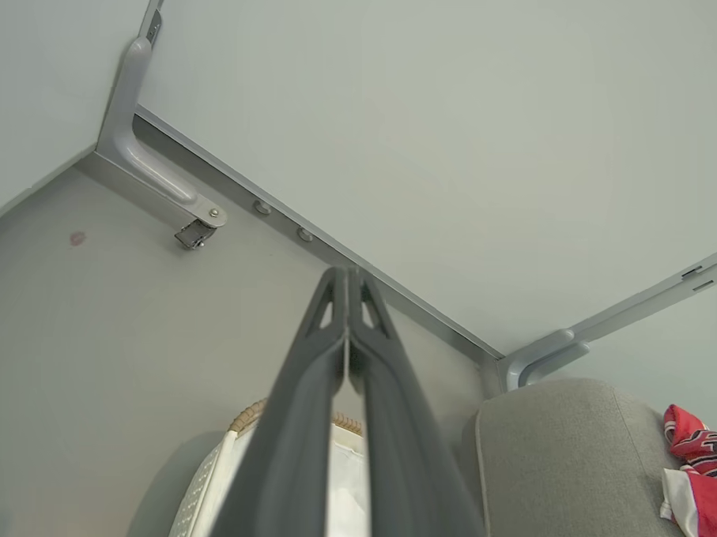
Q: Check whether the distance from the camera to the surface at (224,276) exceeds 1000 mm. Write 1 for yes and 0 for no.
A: 0
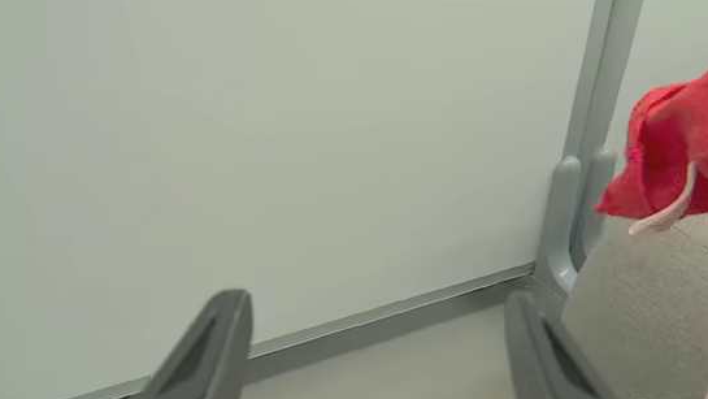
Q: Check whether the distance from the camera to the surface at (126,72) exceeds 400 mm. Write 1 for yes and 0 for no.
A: 1
